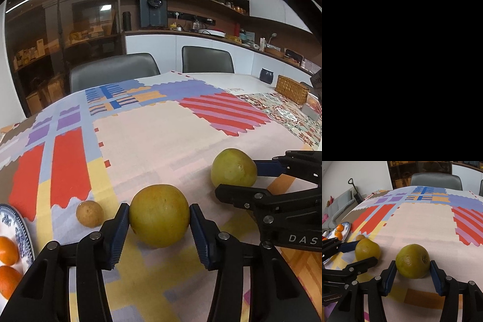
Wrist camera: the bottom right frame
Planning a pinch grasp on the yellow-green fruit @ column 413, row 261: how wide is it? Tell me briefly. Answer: About 45 mm.
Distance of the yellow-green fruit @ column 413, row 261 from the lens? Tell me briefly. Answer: About 92 mm from the camera.
